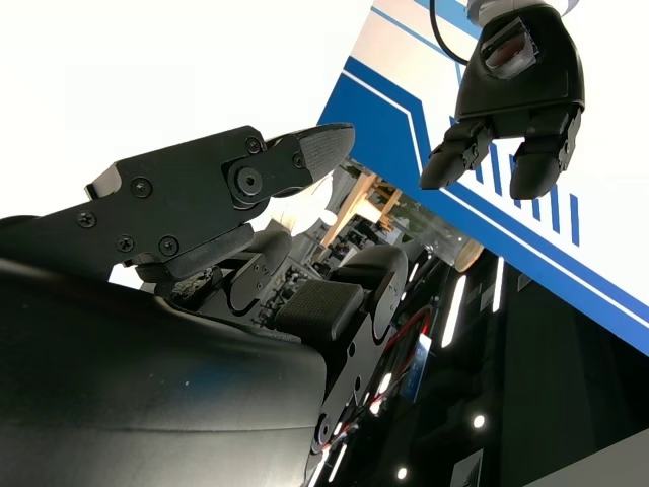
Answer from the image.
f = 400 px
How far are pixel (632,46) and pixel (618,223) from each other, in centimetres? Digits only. 47.2
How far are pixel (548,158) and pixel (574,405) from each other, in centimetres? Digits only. 337.2
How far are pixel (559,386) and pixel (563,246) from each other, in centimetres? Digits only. 254.4
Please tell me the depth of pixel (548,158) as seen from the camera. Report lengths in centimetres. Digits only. 27.8
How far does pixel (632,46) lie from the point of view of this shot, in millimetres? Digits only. 769
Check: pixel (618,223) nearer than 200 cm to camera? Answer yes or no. yes
